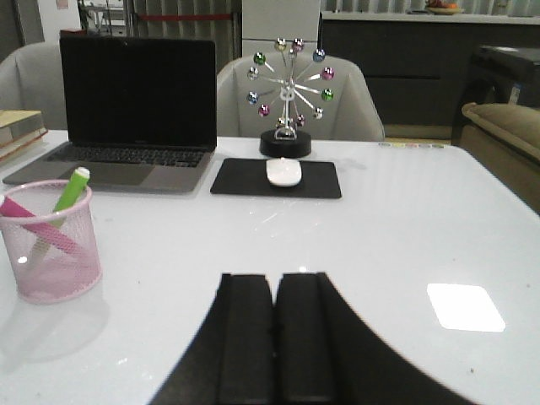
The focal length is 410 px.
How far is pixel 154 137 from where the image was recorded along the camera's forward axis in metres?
0.83

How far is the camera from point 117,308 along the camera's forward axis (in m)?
0.41

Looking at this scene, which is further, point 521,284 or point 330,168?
point 330,168

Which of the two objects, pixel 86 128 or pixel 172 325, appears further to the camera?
pixel 86 128

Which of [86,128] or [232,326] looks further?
[86,128]

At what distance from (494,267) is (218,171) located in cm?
44.3

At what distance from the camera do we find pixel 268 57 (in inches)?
42.27

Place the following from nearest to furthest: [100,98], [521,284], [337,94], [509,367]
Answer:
[509,367], [521,284], [100,98], [337,94]

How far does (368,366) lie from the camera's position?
0.246 ft

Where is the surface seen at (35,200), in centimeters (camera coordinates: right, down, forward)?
(-24.4, 0.8, 44.1)

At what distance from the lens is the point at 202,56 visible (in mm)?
781

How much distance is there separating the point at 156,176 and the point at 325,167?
0.30 m

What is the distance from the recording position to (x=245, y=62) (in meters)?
1.06

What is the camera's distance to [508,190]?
0.68 metres

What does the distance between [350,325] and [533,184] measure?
1334 mm

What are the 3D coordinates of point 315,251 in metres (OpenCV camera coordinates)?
(0.059, 0.072, 0.505)

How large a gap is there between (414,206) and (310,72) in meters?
0.55

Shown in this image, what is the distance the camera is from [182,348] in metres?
0.36

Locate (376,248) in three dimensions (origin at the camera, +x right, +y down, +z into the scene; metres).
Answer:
(0.135, 0.069, 0.516)

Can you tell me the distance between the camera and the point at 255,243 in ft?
1.71

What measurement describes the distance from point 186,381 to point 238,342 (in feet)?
0.05

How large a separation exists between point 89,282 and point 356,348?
0.41 metres

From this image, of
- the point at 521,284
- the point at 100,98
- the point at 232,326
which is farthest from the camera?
the point at 100,98
